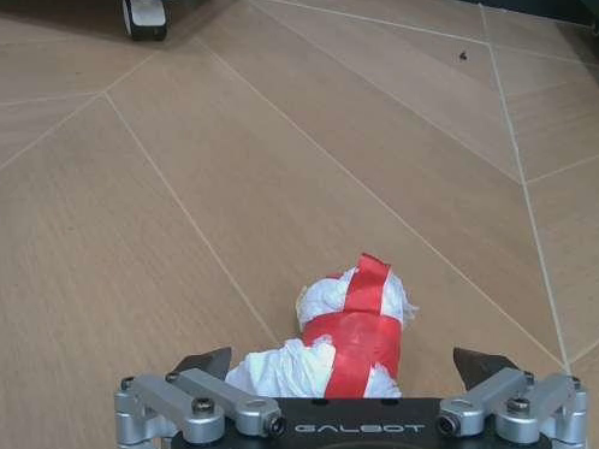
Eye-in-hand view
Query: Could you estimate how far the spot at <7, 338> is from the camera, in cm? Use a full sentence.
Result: From the viewpoint of this photo, the spot at <7, 338> is 25.0 centimetres away.
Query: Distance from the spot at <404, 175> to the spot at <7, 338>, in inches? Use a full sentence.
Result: From the spot at <7, 338> to the spot at <404, 175> it is 12.4 inches.
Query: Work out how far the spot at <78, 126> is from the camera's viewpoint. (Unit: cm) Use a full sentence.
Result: The range from the camera to the spot at <78, 126> is 41.3 centimetres.
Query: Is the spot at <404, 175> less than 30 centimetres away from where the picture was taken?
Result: No
